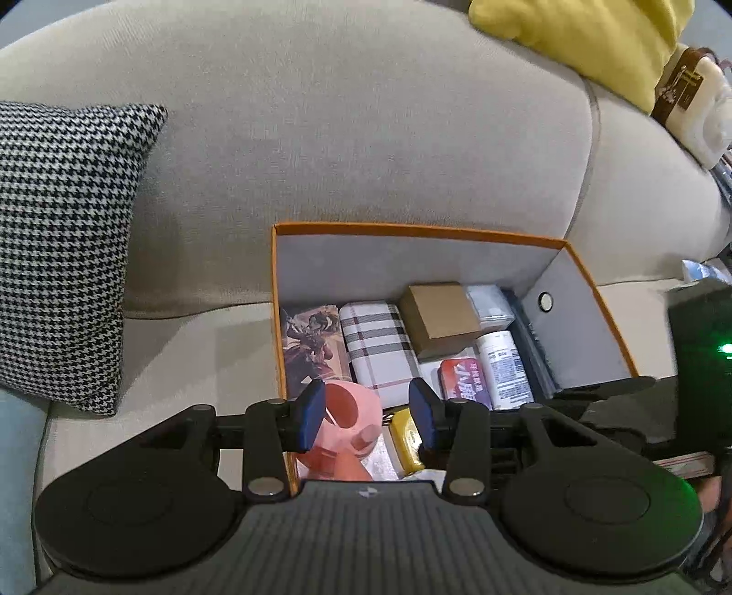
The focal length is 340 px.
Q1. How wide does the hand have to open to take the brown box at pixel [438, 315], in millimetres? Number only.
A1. 67

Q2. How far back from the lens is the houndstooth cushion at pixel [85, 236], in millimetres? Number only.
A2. 154

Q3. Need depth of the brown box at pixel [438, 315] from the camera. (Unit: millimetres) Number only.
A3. 297

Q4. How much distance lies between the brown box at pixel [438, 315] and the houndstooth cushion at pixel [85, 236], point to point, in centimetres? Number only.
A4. 28.3

